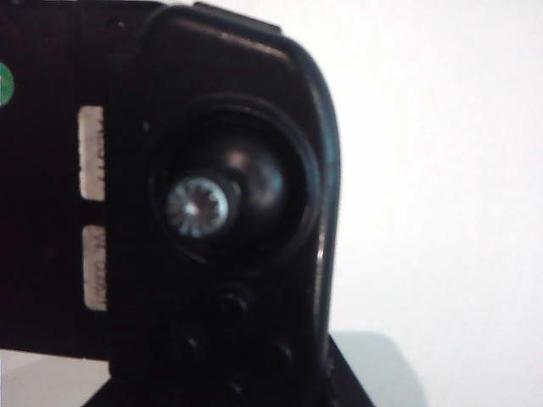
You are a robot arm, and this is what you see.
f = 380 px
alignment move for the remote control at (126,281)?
21 millimeters to the left and 27 millimeters up, roughly.
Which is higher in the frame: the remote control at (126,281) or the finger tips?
In the frame, the remote control at (126,281) appears higher than the finger tips.
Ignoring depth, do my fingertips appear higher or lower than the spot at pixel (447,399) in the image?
The fingertips are higher in the image.
